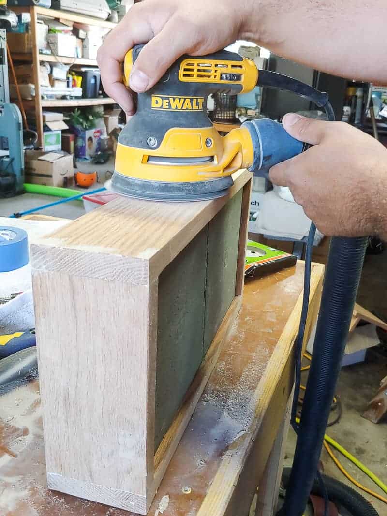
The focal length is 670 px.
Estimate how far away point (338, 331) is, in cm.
105.1
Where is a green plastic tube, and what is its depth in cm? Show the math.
Position in the image: (51, 190)
Edge pixels: (23, 186), (85, 193)
Span in pixels = sqrt((85 - 23)**2 + (193 - 186)**2) = 62 px
Physical span ~ 28.4 cm
Distance = focal length * physical span / span in pixels = 670 * 28.4 / 62 = 306.9 cm
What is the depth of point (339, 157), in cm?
79.0
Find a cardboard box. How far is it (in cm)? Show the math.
Position in the image: (49, 169)
Edge pixels: (24, 163), (73, 173)
Span in pixels = sqrt((73 - 24)**2 + (173 - 163)**2) = 50 px
Physical span ~ 23.9 cm
Distance = focal length * physical span / span in pixels = 670 * 23.9 / 50 = 320.3 cm
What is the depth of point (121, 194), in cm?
79.3
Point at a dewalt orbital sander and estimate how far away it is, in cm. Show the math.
Position in the image: (192, 138)
Edge pixels: (115, 169), (307, 85)
Span in pixels = sqrt((307 - 115)**2 + (169 - 85)**2) = 210 px
Physical span ~ 24.3 cm
Distance = focal length * physical span / span in pixels = 670 * 24.3 / 210 = 77.5 cm
